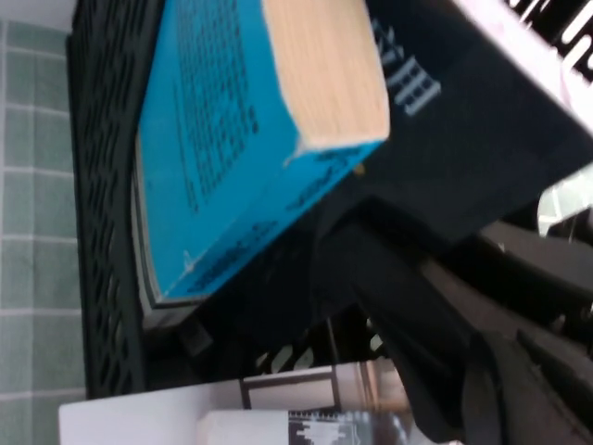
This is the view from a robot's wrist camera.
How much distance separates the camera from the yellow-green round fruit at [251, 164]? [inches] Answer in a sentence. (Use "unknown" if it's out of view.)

unknown

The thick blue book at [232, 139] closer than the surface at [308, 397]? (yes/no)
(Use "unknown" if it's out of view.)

yes

